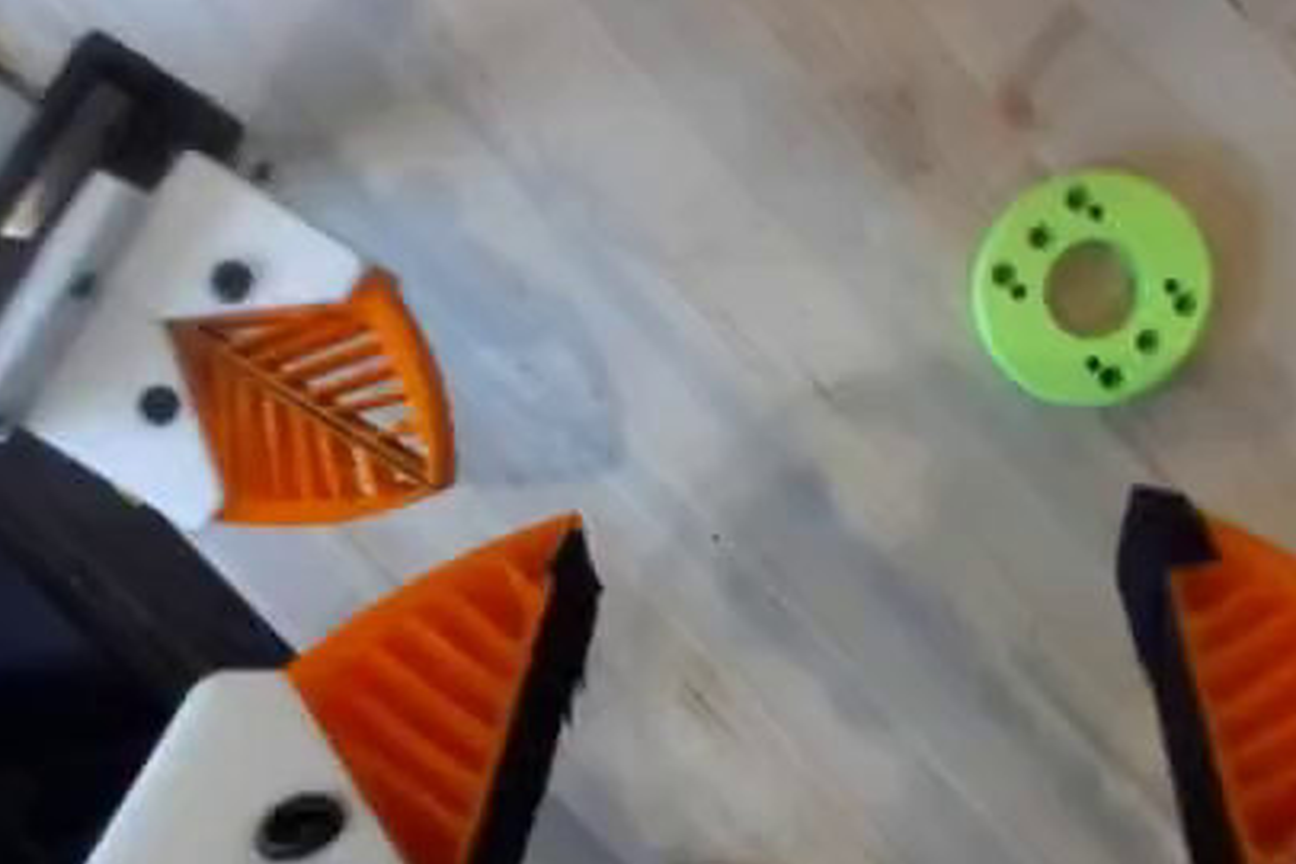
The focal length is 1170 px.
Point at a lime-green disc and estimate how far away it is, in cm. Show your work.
Position in the image: (1092, 206)
Edges: (984, 341), (1198, 234)
Size in pixels = sqrt((1198 - 984)**2 + (341 - 234)**2) = 239 px
True size ~ 8.9 cm
Distance from the camera = focal length * true size / size in pixels = 1170 * 8.9 / 239 = 43.6 cm
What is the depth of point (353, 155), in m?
0.470
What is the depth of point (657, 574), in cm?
48.4
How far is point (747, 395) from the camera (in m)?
0.476
